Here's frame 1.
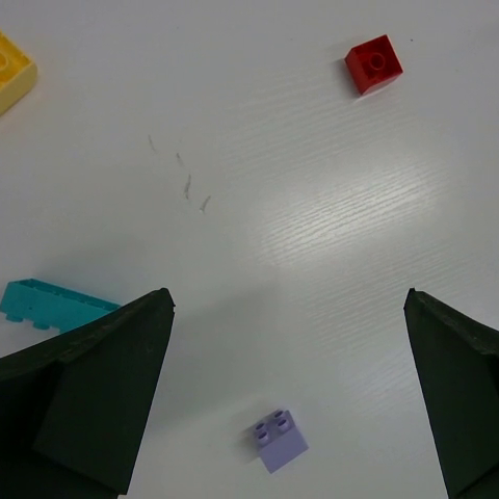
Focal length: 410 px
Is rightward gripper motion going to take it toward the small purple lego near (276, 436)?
nope
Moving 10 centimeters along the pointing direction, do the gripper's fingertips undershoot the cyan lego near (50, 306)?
nope
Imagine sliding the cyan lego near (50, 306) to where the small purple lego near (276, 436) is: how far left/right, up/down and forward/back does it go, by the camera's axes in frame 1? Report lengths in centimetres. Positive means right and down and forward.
(13.9, 9.5, 3.2)
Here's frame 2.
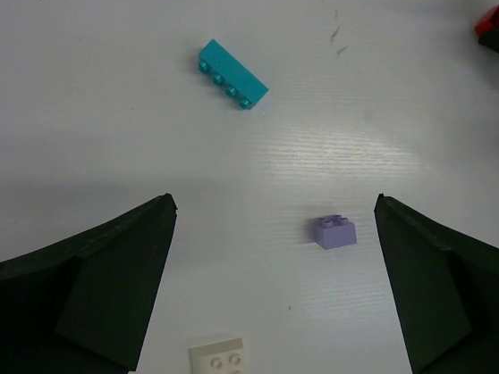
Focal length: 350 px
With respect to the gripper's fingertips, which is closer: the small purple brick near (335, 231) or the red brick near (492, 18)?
small purple brick
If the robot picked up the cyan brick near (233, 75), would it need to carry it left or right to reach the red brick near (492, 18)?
right
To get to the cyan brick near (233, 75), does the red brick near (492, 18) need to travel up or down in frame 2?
down
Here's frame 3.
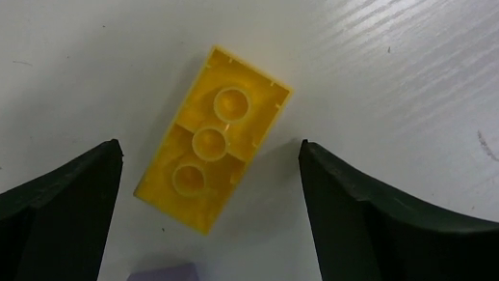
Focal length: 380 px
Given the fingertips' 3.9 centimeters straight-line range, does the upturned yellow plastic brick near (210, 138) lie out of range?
nope
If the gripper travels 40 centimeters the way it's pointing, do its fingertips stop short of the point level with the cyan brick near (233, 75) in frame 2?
nope
